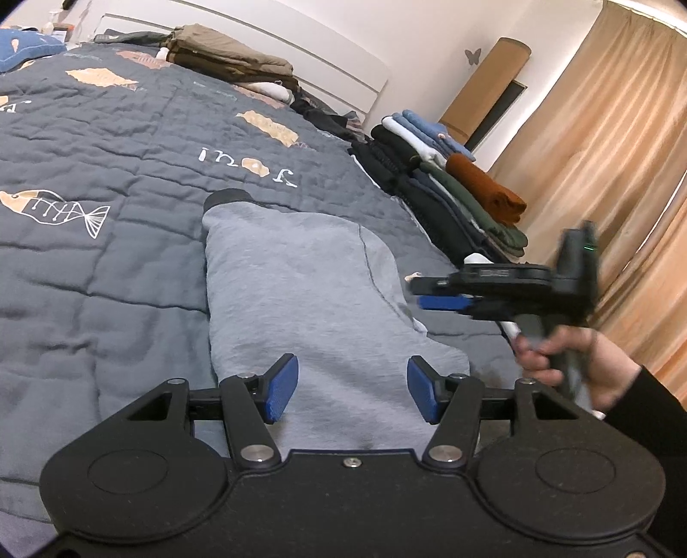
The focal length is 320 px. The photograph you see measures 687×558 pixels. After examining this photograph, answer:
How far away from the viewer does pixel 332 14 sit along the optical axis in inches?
53.80

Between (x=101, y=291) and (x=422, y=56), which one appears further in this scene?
(x=422, y=56)

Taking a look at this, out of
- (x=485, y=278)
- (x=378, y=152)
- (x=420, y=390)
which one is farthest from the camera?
(x=378, y=152)

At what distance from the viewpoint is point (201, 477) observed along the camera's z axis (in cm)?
5.1

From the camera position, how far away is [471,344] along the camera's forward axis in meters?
0.475

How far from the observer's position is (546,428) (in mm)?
64

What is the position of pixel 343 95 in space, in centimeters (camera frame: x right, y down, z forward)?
(-5.6, -115.8, 174.7)

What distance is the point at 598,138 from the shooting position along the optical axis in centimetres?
121.2

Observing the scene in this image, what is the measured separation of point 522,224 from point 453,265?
3.691ft

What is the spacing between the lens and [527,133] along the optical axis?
1633 mm

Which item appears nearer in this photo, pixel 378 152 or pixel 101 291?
pixel 101 291

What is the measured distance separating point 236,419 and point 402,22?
2280 millimetres

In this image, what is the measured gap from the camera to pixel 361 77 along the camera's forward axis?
171.6 centimetres

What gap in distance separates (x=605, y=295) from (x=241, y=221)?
1.548 meters

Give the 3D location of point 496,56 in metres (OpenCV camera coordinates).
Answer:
(1.042, -1.649, 1.724)

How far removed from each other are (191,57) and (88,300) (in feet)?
4.520

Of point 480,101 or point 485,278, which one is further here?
point 480,101

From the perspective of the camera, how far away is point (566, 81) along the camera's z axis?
1.380 metres

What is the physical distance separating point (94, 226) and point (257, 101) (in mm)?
1099

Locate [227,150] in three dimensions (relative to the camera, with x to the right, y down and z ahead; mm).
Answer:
(-239, -255, 547)

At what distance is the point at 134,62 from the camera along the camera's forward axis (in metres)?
0.769

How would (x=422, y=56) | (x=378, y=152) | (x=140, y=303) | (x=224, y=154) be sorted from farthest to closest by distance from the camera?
(x=422, y=56), (x=378, y=152), (x=224, y=154), (x=140, y=303)

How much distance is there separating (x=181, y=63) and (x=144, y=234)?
1281 millimetres
